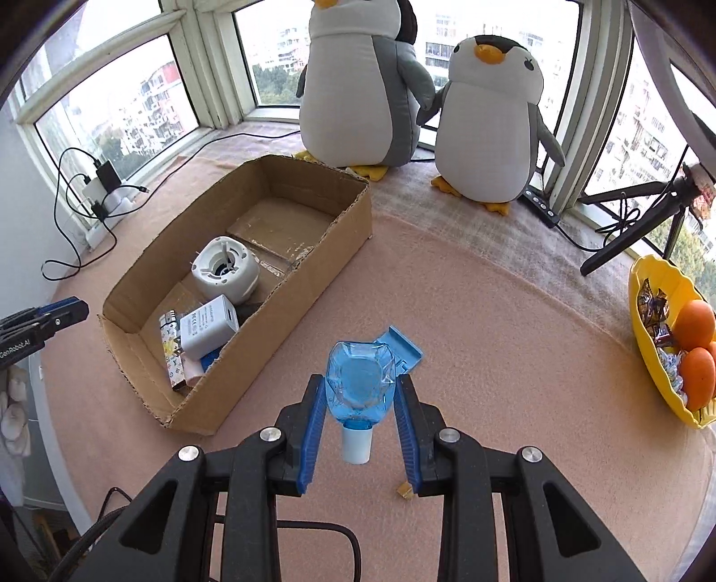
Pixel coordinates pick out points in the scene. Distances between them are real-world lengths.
**Any idea how far the spot at pixel [327, 106] is from the spot at pixel [519, 282]? No need to be exact. Reply in plain English.**
distance from the spot at pixel [327, 106] to the spot at pixel [519, 282] is roughly 0.30 m

**Any idea how far the spot at pixel [457, 380] is from the spot at pixel [331, 207]? No need to be exact. Reply in plain English.**
distance from the spot at pixel [457, 380] to the spot at pixel [331, 207] is roughly 0.21 m

**Any idea how far the spot at pixel [272, 391] is from the spot at pixel [510, 370]? No need to be exact. Reply in plain English.**
distance from the spot at pixel [272, 391] to the spot at pixel [510, 370] is roughly 0.20 m

